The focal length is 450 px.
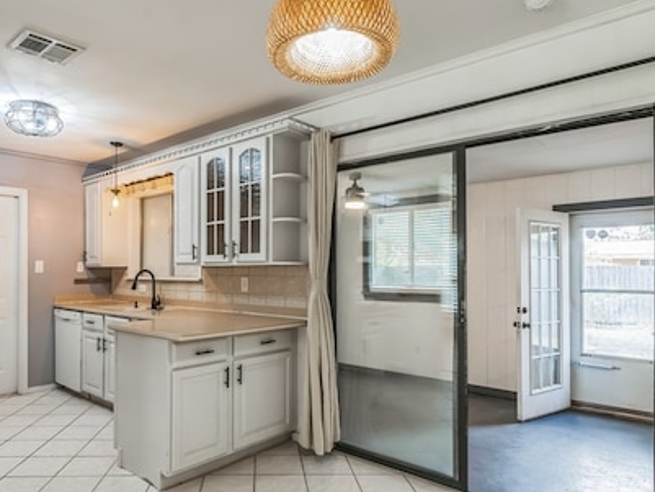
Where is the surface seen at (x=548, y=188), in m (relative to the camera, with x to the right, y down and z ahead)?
(2.24, -0.58, 5.00)

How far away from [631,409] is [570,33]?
3658mm

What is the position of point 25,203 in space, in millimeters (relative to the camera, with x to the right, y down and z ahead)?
(-3195, -448, 4417)

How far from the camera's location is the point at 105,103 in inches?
127

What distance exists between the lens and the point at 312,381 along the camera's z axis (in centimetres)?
310

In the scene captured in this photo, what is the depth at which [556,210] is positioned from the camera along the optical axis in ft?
16.2

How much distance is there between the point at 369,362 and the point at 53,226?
12.4 feet

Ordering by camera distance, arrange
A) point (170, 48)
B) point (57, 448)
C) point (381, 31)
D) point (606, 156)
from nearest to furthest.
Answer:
point (381, 31), point (170, 48), point (57, 448), point (606, 156)

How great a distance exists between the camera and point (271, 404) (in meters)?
3.16

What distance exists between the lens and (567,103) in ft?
8.09

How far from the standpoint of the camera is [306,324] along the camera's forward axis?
10.8 feet

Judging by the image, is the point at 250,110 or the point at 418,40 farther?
the point at 250,110

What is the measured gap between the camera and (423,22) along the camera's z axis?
2362 mm

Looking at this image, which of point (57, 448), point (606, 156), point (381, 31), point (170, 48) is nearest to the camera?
point (381, 31)

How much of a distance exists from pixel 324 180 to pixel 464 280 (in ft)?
3.81

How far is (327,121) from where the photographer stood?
339cm

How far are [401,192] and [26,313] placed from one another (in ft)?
13.1

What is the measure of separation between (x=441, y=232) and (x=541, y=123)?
2.61ft

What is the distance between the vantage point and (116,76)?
110 inches

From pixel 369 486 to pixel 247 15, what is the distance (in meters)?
2.70

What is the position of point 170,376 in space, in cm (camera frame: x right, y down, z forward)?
(-92, 77, 251)

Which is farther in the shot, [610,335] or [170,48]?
[610,335]

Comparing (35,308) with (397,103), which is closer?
(397,103)
